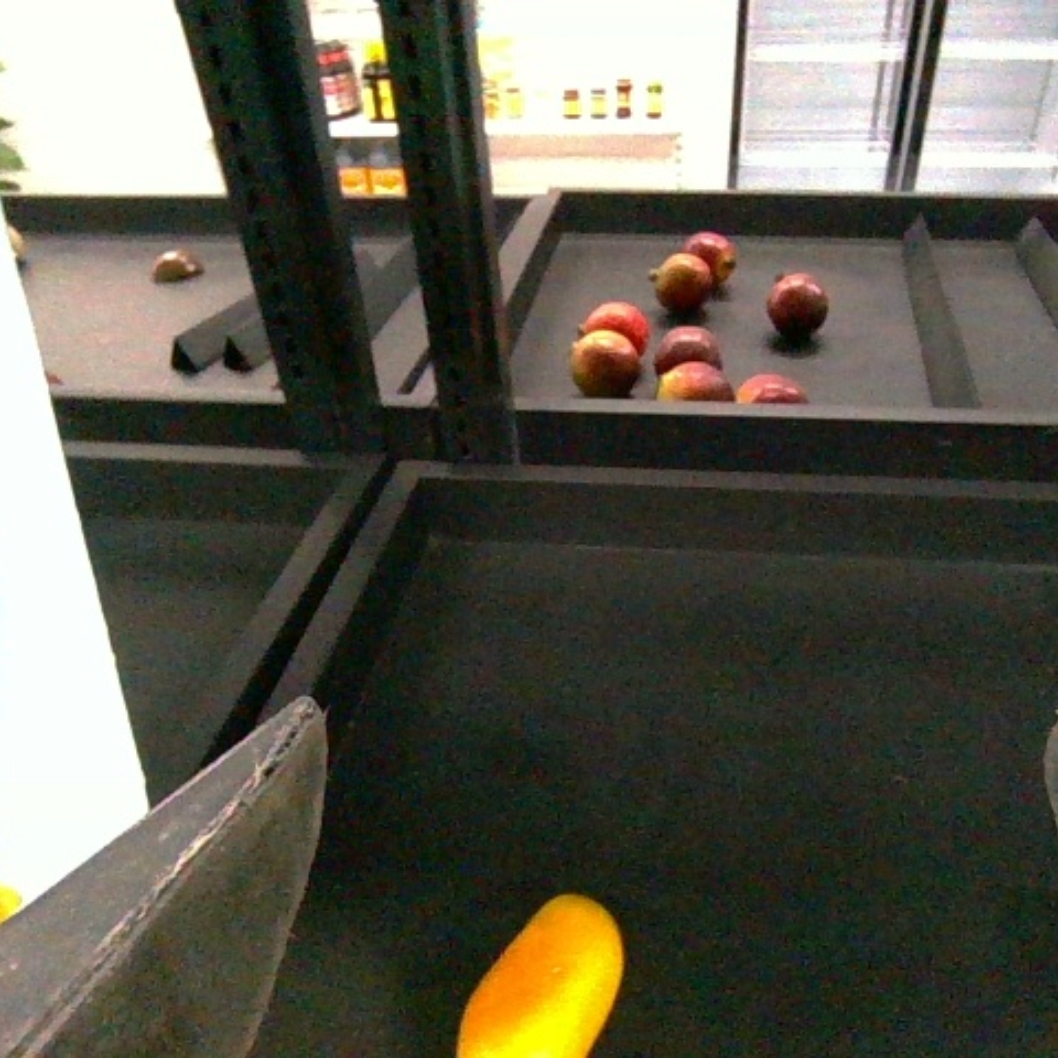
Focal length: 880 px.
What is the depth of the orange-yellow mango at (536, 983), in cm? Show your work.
True span ≈ 6.5 cm
Edges: (495, 963), (607, 1019)
Apparent span = √((607 - 495)² + (1019 - 963)²) = 125 px
Distance from the camera = focal length × true span / apparent span = 880 × 6.5 / 125 = 45.8 cm
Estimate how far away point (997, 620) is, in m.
0.730
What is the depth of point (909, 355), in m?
1.106
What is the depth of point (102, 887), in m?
0.071
